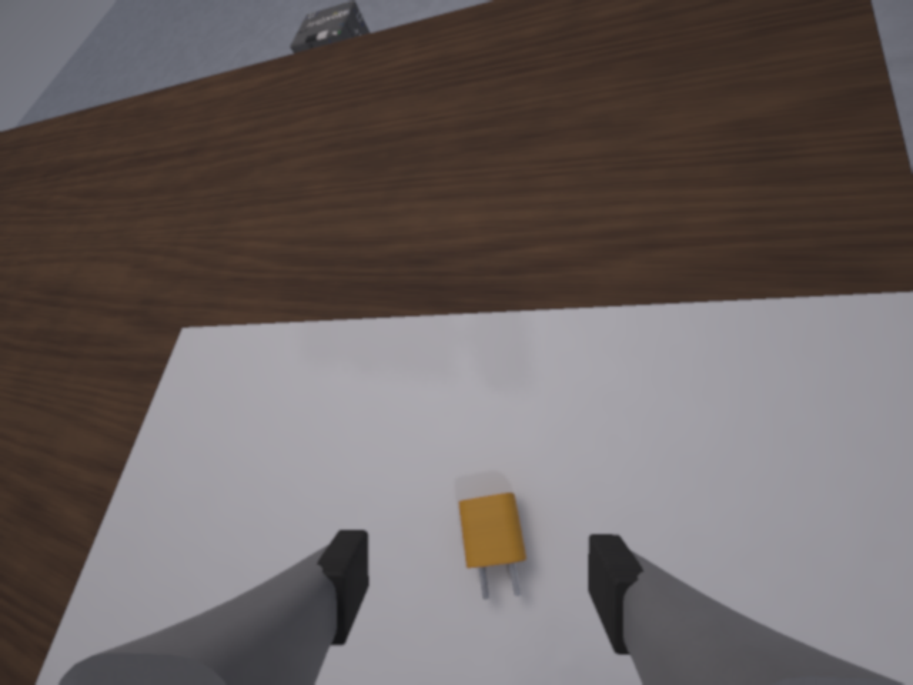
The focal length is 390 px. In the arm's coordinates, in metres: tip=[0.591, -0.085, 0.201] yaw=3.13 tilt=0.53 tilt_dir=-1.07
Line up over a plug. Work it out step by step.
Plug: pixel (492, 535)
Where the gripper would land: (537, 541)
Offset right in the picture ≈ -0.023 m
Offset up in the picture ≈ 0.003 m
Picture right, in the arm's axes = (cos(yaw), sin(yaw)) = (cos(3.13), sin(3.13)) = (-1.000, 0.012)
Picture up, in the arm's axes = (-sin(yaw), cos(yaw)) = (-0.012, -1.000)
Move = offset right × picture right + offset up × picture up = -0.023 × (-1.000, 0.012) + 0.003 × (-0.012, -1.000) = (0.023, -0.003) m
Goal = tip + move = (0.591, -0.085) + (0.023, -0.003) = (0.614, -0.088) m
Distance to move = √(0.023² + (-0.003)²) = 0.023 m
Lined up before moving (within 0.02 m)? 0.023 ≥ 0.02, so no
